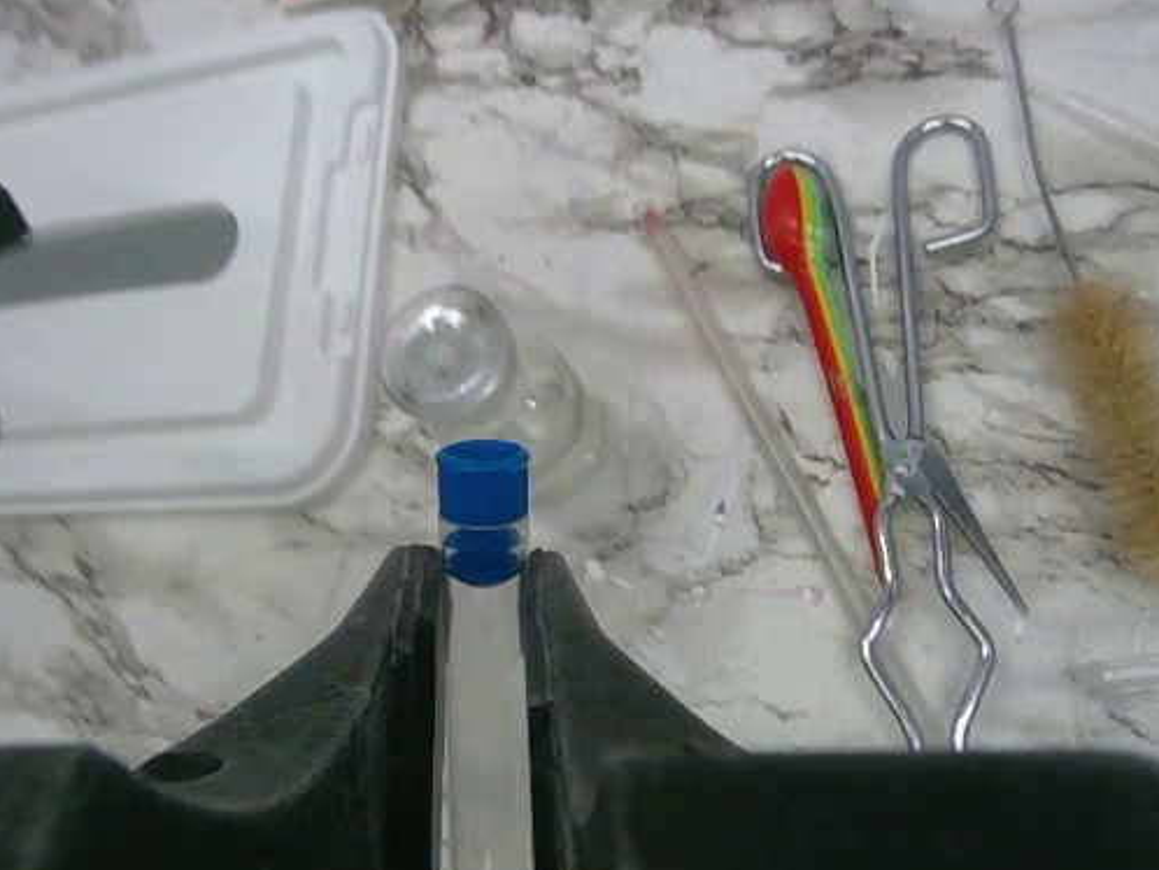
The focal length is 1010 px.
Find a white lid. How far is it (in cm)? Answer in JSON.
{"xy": [178, 387], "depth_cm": 40.2}
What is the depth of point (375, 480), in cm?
37.2
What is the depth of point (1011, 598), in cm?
28.5
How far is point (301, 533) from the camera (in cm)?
37.7
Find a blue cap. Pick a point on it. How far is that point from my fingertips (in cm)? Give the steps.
Where the fingertips would meet: at (487, 574), depth ≈ 14.9 cm
Blue cap: at (478, 464), depth ≈ 13.7 cm
Ahead = object depth − fingertip depth = 13.7 − 14.9 = -1.2 cm
Right of the fingertips ≈ -0.1 cm
Down from the fingertips ≈ -1.6 cm
Distance = √(ahead² + right² + down²) = √((-1.2)² + (-0.1)² + (-1.6)²) = 2.0 cm
